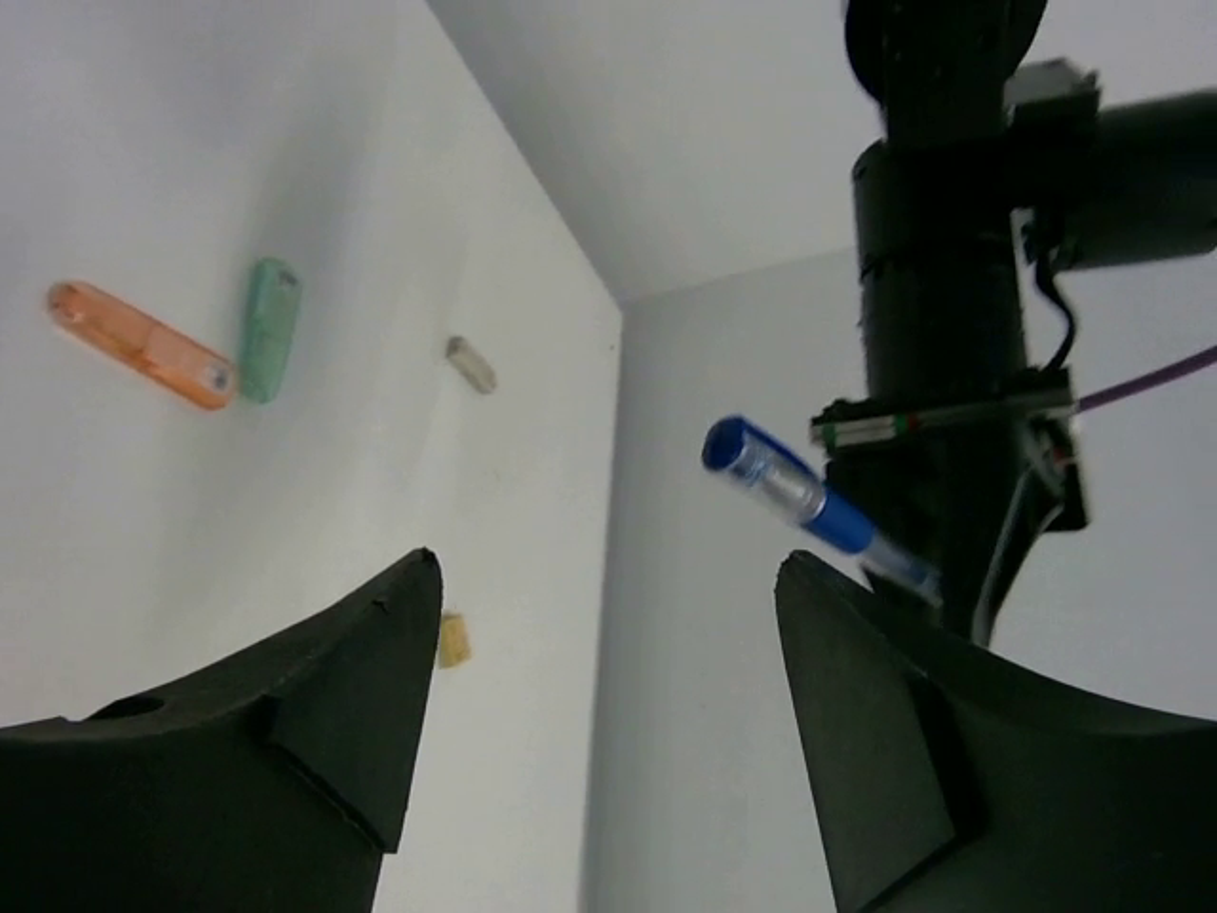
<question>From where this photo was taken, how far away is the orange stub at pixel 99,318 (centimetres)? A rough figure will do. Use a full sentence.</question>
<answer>The orange stub at pixel 99,318 is at a depth of 32 centimetres.</answer>
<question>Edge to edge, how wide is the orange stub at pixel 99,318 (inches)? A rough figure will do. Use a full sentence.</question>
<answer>To grasp the orange stub at pixel 99,318, the gripper must open about 1 inch.</answer>
